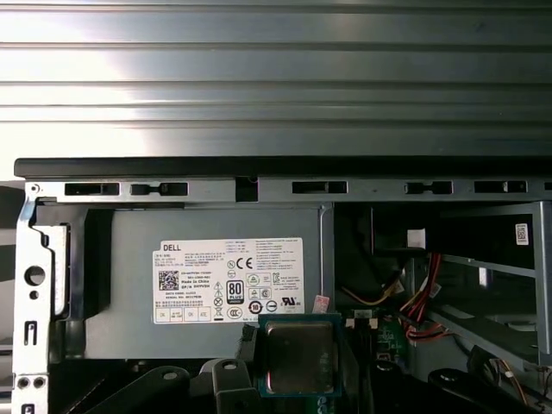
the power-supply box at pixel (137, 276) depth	17.4 cm.
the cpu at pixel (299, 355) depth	15.0 cm.
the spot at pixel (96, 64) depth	33.8 cm.
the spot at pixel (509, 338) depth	21.6 cm.
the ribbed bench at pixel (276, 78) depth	33.8 cm.
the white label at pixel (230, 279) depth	17.5 cm.
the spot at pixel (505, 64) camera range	34.2 cm.
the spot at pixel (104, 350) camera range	17.3 cm.
